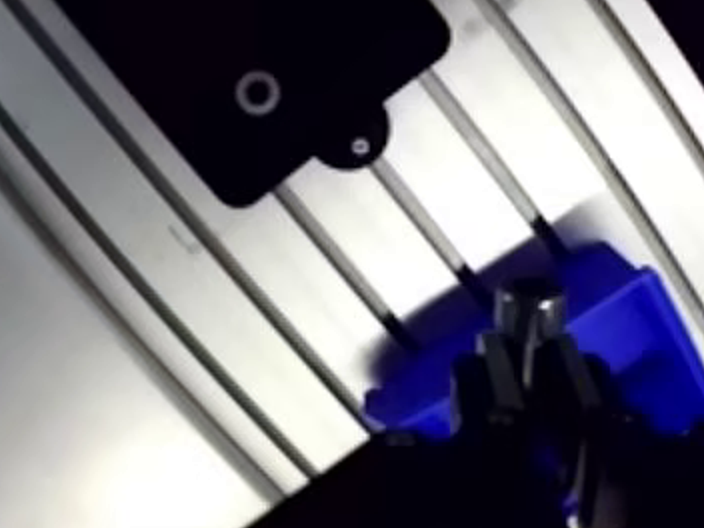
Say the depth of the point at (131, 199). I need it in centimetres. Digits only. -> 42.3
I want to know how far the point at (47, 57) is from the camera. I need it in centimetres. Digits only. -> 40.2
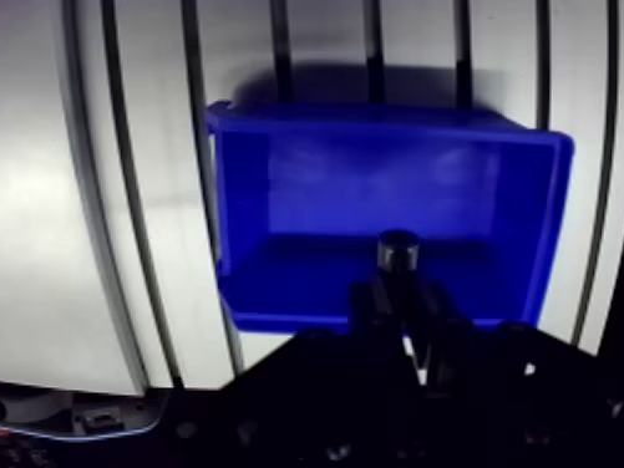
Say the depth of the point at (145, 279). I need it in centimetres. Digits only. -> 30.5
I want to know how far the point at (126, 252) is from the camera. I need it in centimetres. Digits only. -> 29.8
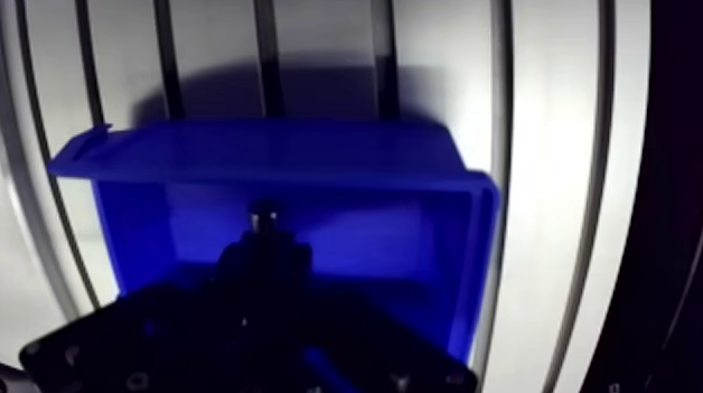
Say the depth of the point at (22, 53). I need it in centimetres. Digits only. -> 18.6
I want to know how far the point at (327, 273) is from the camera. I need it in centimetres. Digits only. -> 21.4
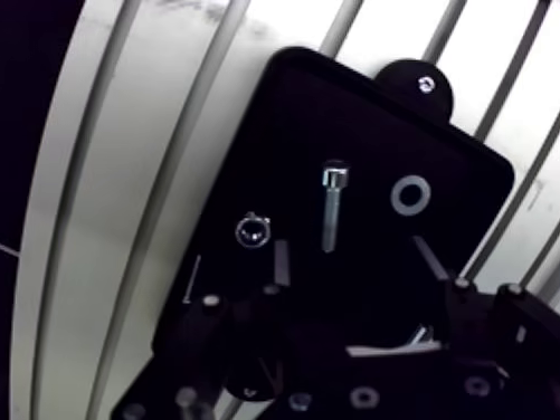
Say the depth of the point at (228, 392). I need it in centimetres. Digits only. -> 27.7
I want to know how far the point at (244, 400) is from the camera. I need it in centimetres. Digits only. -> 28.1
